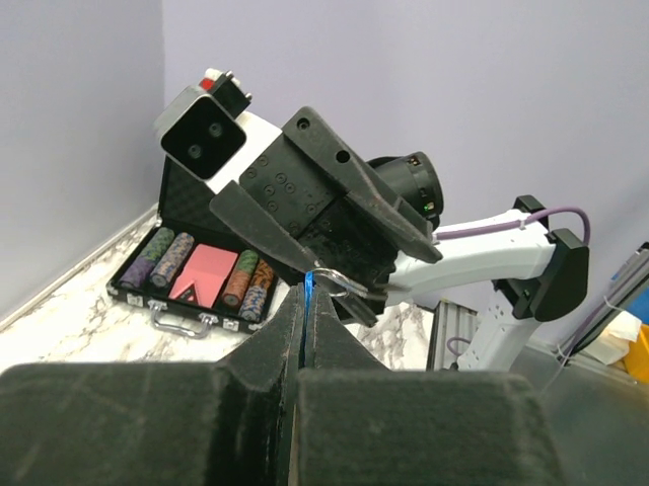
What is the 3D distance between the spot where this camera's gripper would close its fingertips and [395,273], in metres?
0.226

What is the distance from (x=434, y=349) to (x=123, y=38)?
848 millimetres

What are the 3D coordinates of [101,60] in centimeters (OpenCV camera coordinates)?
(-38.6, -32.2, 67.3)

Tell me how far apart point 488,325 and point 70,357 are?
0.658 metres

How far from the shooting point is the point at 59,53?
59.3 centimetres

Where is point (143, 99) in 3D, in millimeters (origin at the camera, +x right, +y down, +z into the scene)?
(-379, -306, 813)

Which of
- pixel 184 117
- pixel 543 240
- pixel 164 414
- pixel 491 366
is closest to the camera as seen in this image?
pixel 164 414

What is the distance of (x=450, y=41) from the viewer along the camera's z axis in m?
0.658

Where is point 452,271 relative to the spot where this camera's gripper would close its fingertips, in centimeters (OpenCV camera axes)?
(13.1, 0.5, 24.6)

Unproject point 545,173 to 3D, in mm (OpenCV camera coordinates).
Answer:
(404, -138, 730)

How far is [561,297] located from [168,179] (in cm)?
77.3

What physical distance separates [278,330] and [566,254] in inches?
15.49

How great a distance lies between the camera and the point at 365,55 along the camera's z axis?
70.9 cm

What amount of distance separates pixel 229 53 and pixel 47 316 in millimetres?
596

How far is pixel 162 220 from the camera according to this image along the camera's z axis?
88.7cm

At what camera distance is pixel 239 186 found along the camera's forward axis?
224mm

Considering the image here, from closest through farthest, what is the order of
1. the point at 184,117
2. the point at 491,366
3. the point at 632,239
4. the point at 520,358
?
1. the point at 184,117
2. the point at 491,366
3. the point at 632,239
4. the point at 520,358

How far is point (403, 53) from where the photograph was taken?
0.689m

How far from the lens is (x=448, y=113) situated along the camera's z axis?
72.2cm

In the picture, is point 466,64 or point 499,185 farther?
point 499,185

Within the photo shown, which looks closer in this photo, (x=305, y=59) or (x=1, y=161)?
(x=1, y=161)

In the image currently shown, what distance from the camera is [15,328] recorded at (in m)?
0.661

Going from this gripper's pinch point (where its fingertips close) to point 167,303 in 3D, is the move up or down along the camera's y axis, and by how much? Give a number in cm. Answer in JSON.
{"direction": "down", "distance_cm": 8.4}

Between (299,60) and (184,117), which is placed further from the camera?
(299,60)

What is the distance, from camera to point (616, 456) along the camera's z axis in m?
0.747

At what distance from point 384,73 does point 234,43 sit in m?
0.300

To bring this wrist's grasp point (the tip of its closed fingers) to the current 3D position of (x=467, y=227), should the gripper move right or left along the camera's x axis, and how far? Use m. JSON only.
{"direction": "right", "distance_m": 0.152}
